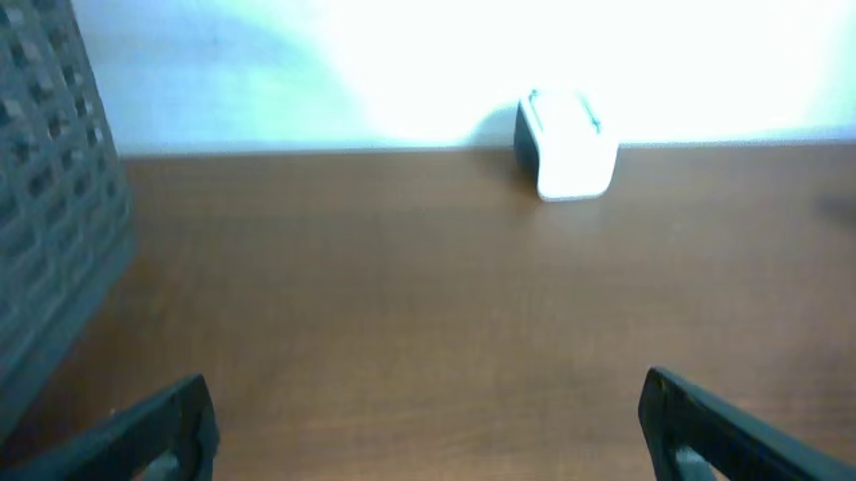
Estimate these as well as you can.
Fingertips to the grey basket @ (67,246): how far?
Answer: Approximately 13.0 inches.
